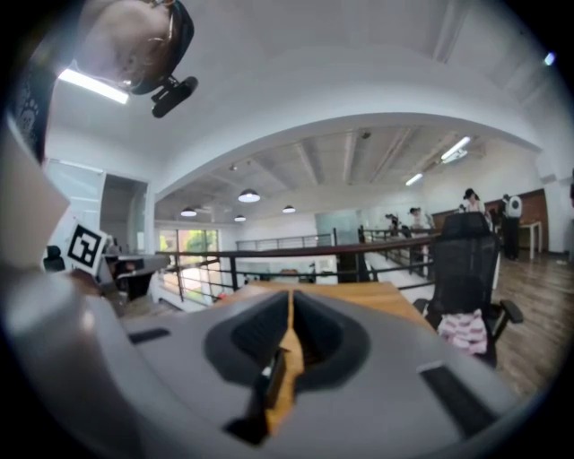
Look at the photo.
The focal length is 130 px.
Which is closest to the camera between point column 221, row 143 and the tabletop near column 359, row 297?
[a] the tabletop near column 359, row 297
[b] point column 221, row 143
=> a
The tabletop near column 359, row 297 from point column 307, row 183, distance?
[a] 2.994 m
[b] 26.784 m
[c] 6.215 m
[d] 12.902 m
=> c
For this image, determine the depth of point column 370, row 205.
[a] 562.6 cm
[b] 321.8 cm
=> a
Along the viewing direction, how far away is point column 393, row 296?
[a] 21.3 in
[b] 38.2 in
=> a
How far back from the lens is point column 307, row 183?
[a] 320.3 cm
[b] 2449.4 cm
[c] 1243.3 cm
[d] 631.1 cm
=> d
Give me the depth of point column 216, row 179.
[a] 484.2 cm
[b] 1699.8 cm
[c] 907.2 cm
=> a
